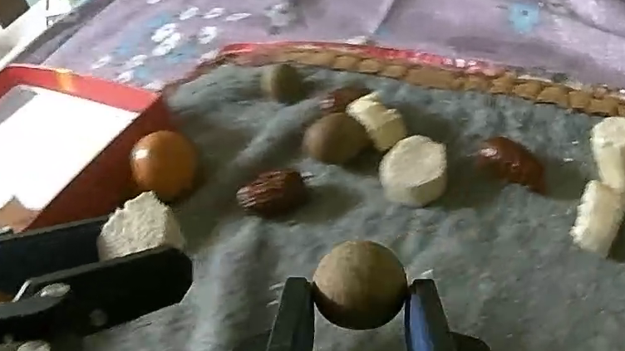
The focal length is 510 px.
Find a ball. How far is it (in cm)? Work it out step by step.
Pixel: (359, 285)
Edges: (339, 326), (380, 243)
Apparent size = √((380 − 339)² + (326 − 243)²) = 93 px
True size ≈ 2.2 cm
Depth = focal length × true size / apparent size = 510 × 2.2 / 93 = 12.1 cm
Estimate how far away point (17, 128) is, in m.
0.340
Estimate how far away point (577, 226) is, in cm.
17.7
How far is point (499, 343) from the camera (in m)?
0.163
